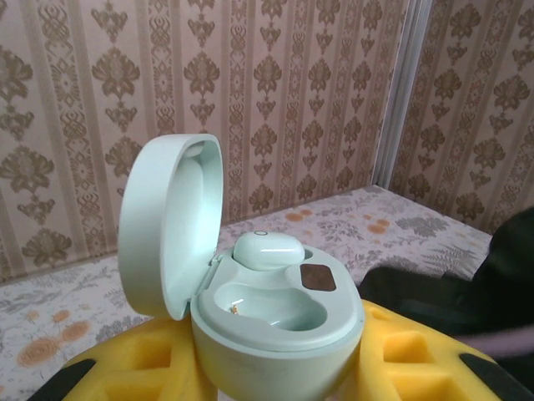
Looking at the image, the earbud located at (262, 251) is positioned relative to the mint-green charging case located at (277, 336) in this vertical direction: up.
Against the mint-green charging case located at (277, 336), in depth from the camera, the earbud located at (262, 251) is farther.
